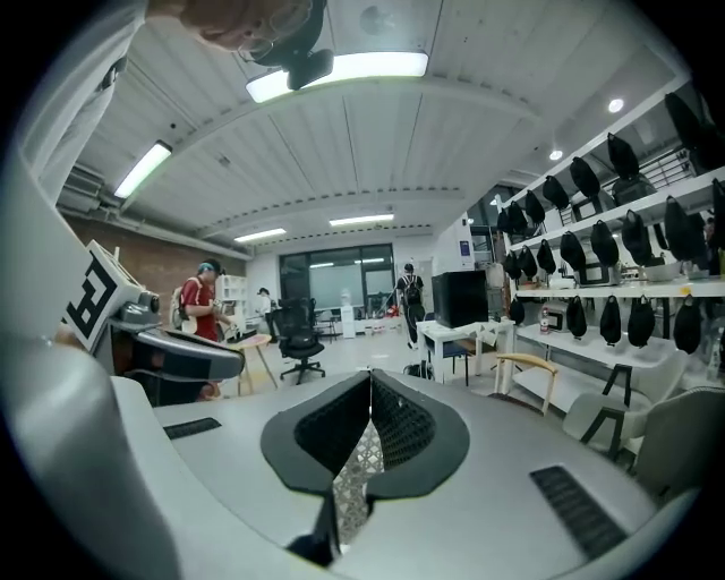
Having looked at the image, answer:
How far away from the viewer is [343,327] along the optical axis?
435.6cm

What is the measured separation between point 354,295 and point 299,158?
135.08 inches

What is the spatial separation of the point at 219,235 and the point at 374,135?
4.064m

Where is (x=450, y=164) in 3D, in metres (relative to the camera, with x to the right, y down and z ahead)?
(1.145, -1.782, 2.016)

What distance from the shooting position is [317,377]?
2213 mm

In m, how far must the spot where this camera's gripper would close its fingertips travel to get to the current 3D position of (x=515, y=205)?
1.811

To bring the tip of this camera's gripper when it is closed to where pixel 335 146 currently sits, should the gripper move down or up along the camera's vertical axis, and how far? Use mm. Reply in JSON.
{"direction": "up", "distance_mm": 1740}

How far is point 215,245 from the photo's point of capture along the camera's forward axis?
126.91 inches

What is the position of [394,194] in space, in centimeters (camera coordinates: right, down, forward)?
(42.5, -164.9, 274.9)

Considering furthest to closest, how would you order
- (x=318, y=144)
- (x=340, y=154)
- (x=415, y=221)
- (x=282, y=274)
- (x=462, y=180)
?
(x=282, y=274)
(x=415, y=221)
(x=462, y=180)
(x=340, y=154)
(x=318, y=144)

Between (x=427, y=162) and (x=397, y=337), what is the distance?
136.26 inches

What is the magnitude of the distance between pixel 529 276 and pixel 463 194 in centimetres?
227.1

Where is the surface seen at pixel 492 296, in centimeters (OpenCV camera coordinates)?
(317.6, 18.5, 393.8)

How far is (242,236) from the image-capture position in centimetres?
311.6

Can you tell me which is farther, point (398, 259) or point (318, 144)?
point (398, 259)

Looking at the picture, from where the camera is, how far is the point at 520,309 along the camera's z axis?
1229 mm

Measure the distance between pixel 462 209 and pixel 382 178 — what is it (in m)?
1.791

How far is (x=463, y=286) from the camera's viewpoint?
133.3 cm

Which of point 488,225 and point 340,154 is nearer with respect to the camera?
point 340,154

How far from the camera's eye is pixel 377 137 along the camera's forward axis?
157.6 centimetres

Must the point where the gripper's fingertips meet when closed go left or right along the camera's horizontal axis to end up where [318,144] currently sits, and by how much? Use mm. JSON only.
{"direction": "left", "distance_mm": 588}

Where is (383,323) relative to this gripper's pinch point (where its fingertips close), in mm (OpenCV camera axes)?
(351, 839, 4294)

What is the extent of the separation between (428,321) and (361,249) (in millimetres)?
3297

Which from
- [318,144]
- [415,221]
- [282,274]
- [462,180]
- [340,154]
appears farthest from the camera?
[282,274]

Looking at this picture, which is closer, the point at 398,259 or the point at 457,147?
the point at 457,147

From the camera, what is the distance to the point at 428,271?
4.140m

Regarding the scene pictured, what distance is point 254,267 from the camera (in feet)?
14.735
